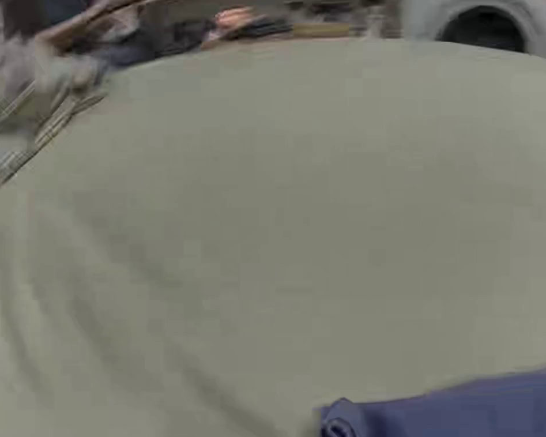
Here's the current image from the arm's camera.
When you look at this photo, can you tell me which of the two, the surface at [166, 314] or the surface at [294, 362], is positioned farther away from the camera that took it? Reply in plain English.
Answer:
For the surface at [166, 314] versus the surface at [294, 362], the deeper object is the surface at [166, 314].
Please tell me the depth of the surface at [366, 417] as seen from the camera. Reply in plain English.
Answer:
From where the picture was taken, the surface at [366, 417] is about 94 millimetres away.
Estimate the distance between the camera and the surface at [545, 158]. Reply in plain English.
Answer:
The distance from the camera to the surface at [545, 158] comes out to 216 millimetres.
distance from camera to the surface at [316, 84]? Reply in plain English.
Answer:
The surface at [316, 84] lies at roughly 398 millimetres from the camera.
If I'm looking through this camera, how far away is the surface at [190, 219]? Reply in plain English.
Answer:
From where the picture was taken, the surface at [190, 219] is about 211 millimetres away.
